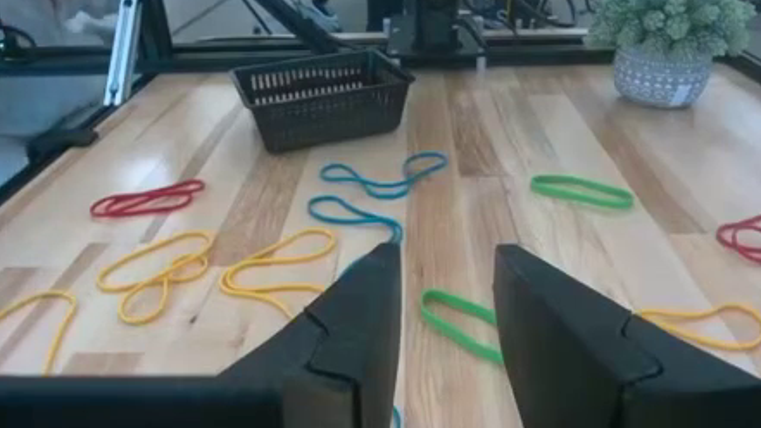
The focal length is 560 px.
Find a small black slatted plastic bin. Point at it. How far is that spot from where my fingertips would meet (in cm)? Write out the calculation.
Where the fingertips would meet: pixel (451, 264), depth ≈ 10.9 cm
Small black slatted plastic bin: pixel (321, 100), depth ≈ 49.2 cm
Forward = object depth - fingertip depth = 49.2 - 10.9 = 38.3 cm
Right of the fingertips ≈ -7.6 cm
Down from the fingertips ≈ -7.8 cm
Distance = sqrt(forward^2 + right^2 + down^2) = sqrt(38.3^2 + (-7.6)^2 + (-7.8)^2) = 39.8 cm
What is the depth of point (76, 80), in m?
0.713
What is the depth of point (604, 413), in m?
0.062
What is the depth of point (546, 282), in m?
0.086
